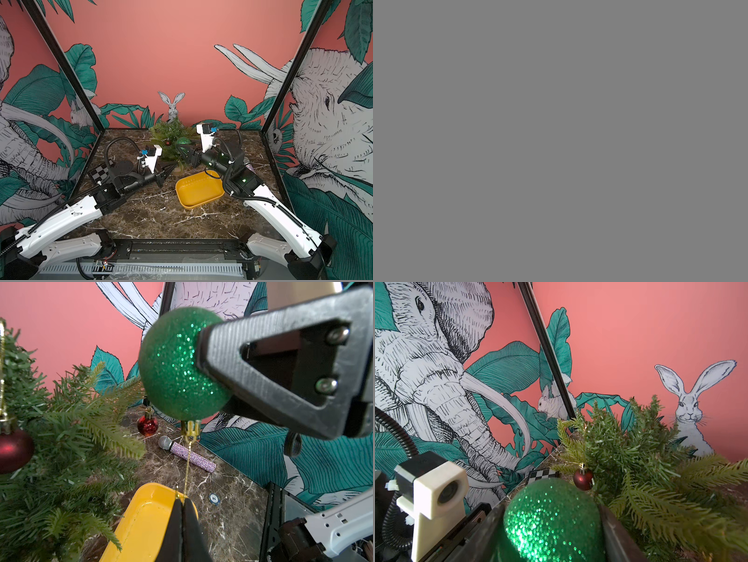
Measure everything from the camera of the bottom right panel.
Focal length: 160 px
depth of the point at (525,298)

approximately 666 millimetres

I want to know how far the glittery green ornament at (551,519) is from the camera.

approximately 67 millimetres

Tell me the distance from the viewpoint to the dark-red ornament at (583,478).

approximately 199 millimetres

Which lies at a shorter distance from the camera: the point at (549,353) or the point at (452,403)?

the point at (452,403)

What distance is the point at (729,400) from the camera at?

approximately 433 millimetres

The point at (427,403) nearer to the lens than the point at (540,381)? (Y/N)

Y

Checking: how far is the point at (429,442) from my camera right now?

approximately 519 millimetres

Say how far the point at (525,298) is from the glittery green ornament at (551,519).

approximately 814 millimetres

